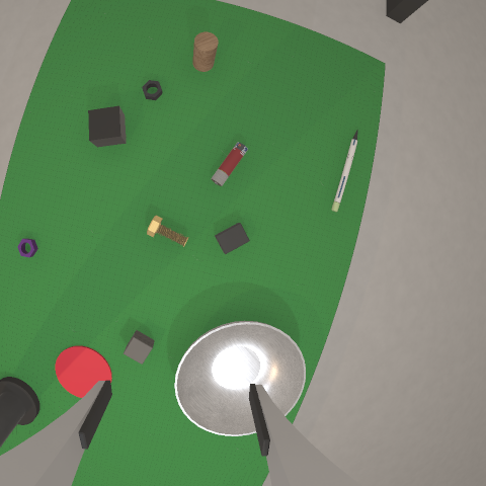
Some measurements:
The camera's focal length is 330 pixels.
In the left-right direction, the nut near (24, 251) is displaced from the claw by 0.254 m left.
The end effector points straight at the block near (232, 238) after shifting 0.050 m right and 0.036 m up.
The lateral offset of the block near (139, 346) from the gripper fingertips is 0.077 m left.
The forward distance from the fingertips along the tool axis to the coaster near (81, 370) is 0.301 m.
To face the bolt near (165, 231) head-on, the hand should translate 0.039 m left and 0.046 m up.
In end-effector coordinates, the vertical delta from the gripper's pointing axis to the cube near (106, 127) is 0.185 m up.
